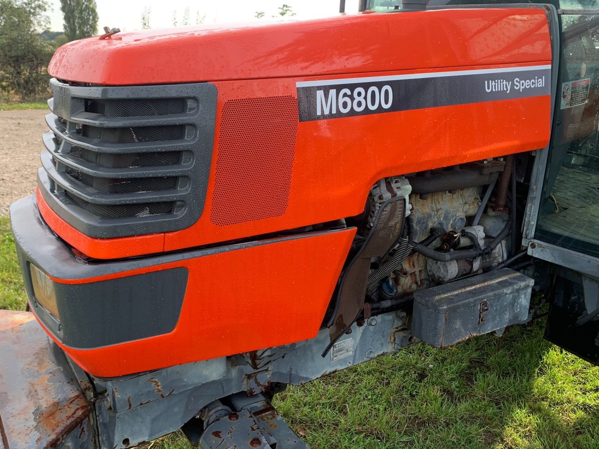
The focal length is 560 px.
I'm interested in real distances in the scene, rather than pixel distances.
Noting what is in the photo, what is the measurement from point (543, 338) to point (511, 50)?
2103 mm

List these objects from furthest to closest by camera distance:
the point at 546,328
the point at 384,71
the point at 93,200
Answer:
the point at 546,328
the point at 384,71
the point at 93,200

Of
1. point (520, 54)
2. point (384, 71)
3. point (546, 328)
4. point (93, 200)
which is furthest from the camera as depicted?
point (546, 328)

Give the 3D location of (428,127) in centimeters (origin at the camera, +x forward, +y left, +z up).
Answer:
(195, -45, 34)

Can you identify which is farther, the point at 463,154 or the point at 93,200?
the point at 463,154

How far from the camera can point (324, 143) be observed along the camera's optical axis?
1.73 metres

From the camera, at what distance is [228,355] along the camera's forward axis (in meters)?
1.83

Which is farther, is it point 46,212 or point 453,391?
point 453,391

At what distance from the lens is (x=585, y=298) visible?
269 centimetres

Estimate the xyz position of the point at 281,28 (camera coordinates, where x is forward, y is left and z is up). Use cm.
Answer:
(167, 5, 58)

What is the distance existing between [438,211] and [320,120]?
0.86m

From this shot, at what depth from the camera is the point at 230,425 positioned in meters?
1.90

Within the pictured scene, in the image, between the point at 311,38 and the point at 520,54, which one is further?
the point at 520,54

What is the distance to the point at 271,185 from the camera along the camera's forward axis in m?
1.66

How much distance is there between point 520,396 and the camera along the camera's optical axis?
125 inches

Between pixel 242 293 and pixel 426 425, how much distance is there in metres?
1.69

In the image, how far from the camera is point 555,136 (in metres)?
2.47

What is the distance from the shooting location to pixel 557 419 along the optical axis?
2992 mm

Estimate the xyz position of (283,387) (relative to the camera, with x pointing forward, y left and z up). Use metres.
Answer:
(2.25, 0.07, -0.66)

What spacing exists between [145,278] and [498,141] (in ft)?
4.73

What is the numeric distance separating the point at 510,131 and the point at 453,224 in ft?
1.45

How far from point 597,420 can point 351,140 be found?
226cm

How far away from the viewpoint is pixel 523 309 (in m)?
2.47
